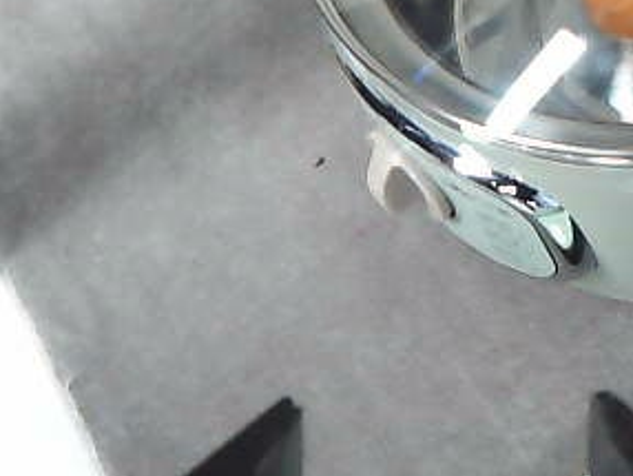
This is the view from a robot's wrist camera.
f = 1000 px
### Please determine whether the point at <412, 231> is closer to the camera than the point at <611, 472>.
No

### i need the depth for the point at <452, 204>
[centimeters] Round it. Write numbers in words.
Thirty-two centimetres

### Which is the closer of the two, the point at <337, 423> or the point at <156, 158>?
The point at <337, 423>

